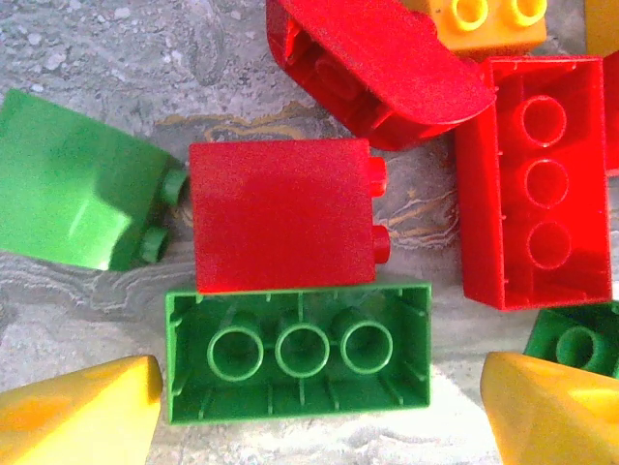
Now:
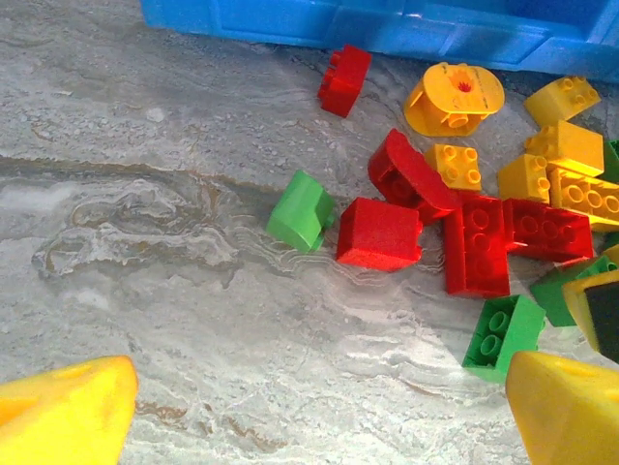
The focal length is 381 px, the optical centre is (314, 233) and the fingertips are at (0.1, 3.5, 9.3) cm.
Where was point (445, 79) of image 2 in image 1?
out of view
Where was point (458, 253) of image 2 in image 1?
[486, 217]
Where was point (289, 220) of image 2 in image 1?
[19, 237]
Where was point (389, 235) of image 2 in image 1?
[292, 227]
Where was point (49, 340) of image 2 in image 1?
out of view
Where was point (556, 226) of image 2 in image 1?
out of view
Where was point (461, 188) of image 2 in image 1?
[493, 46]
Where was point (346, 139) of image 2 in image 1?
out of view
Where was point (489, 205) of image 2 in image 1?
[567, 79]
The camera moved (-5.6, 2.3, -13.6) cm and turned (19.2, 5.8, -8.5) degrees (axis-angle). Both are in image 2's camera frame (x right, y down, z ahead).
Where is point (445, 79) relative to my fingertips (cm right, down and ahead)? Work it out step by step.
Match in image 1: out of view, so can't triangulate
Estimated depth ≈ 25.6 cm
Right of the camera = (x - centre x) * depth / focal length = (445 - 314) * 25.6 / 381 = 8.8 cm
Down from the camera = (y - centre y) * depth / focal length = (79 - 233) * 25.6 / 381 = -10.3 cm
From the fingertips = (right, down, depth) - fingertips = (8.8, -10.3, 25.6) - (0.1, 3.5, 9.3) = (8.7, -13.8, 16.3) cm
Would closing now pinch that exact spot? no
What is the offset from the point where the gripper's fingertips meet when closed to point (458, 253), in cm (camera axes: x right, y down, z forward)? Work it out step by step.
Match in image 1: (486, 217)
Lens distortion: small
Without the rotation = (486, 217) rotated by (-19.2, -5.8, 8.5) degrees = (440, 369)
Parallax in y = 369 - 253 = 116 px
Pixels from centre = 369 - 233 = 136 px
Depth = (focal length * move down - pixels from centre * move ahead) / parallax = (381 * 2.3 - 136 * (-13.6)) / 116 = (876.3 - (-1849.6)) / 116 = 2725.9 / 116 = 23.5 cm
Right of the camera = (x - centre x) * depth / focal length = (458 - 314) * 23.5 / 381 = 8.9 cm
Down from the camera = (y - centre y) * depth / focal length = (253 - 233) * 23.5 / 381 = 1.2 cm
From the fingertips = (right, down, depth) - fingertips = (8.9, 1.2, 23.5) - (0.1, 3.5, 9.3) = (8.8, -2.3, 14.2) cm
Would closing now pinch that exact spot? no
